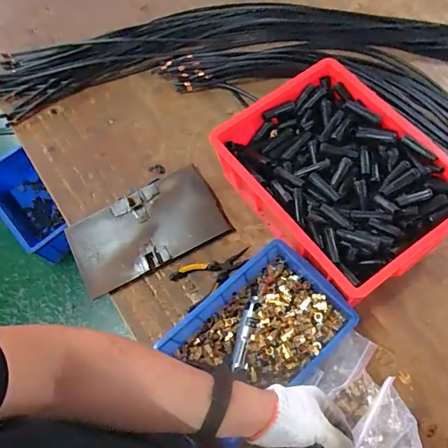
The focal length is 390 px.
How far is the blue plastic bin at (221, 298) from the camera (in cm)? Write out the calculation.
Edge pixels: (162, 351), (283, 241)
Real span ~ 29.2 cm
Apparent span = sqrt((283 - 162)**2 + (351 - 241)**2) = 164 px
Depth = focal length * real span / apparent span = 390 * 29.2 / 164 = 69.4 cm
